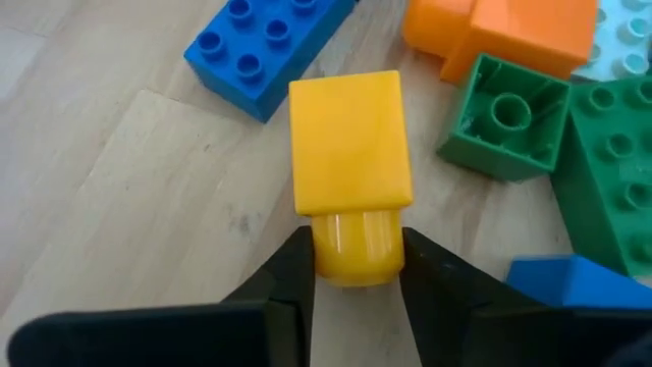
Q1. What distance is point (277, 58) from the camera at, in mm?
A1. 112 millimeters

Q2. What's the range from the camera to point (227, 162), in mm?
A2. 124 millimeters

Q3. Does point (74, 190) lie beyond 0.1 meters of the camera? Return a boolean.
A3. true

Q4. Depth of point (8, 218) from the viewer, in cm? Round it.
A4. 12 centimeters

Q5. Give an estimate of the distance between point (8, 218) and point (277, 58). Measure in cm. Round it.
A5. 11 centimeters

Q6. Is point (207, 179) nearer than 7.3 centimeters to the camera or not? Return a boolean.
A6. false

